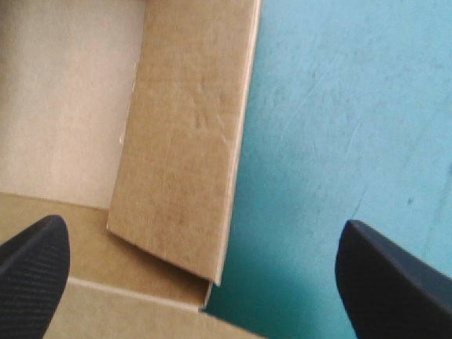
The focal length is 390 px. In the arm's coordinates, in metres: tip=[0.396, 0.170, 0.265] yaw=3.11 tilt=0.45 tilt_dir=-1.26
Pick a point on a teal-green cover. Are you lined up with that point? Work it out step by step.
Teal-green cover: at (347, 139)
Where the gripper would land: (237, 200)
Offset right in the picture ~ 0.081 m
Offset up in the picture ~ 0.048 m
Picture right, in the arm's axes = (cos(yaw), sin(yaw)) = (cos(3.11), sin(3.11)) = (-1.000, 0.032)
Picture up, in the arm's axes = (-sin(yaw), cos(yaw)) = (-0.032, -1.000)
Move = offset right * picture right + offset up * picture up = 0.081 * (-1.000, 0.032) + 0.048 * (-0.032, -1.000) = (-0.083, -0.045) m
Target = tip + move = (0.396, 0.170) + (-0.083, -0.045) = (0.313, 0.125) m
Length of the move = sqrt((-0.083)**2 + (-0.045)**2) = 0.094 m
Lined up (within 0.02 m)? 0.094 >= 0.02, so no
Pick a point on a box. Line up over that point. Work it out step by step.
Box: at (56, 55)
Where the gripper would land: (237, 200)
Offset right in the picture ~ -0.148 m
Offset up in the picture ~ 0.113 m
Picture right, in the arm's axes = (cos(yaw), sin(yaw)) = (cos(3.11), sin(3.11)) = (-1.000, 0.032)
Picture up, in the arm's axes = (-sin(yaw), cos(yaw)) = (-0.032, -1.000)
Move = offset right * picture right + offset up * picture up = -0.148 * (-1.000, 0.032) + 0.113 * (-0.032, -1.000) = (0.144, -0.118) m
Target = tip + move = (0.396, 0.170) + (0.144, -0.118) = (0.540, 0.052) m
Length of the move = sqrt(0.144**2 + (-0.118)**2) = 0.186 m
Lined up before moving (within 0.02 m)? 0.186 >= 0.02, so no
